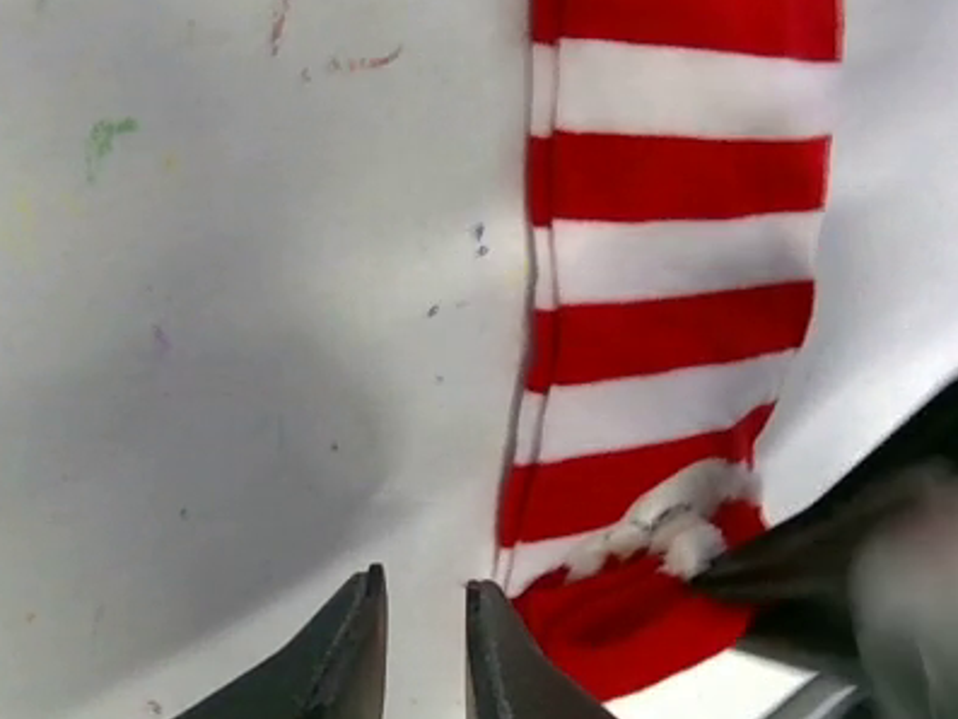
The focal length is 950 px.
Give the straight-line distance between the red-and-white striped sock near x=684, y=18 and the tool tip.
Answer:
Estimated at 125 mm.
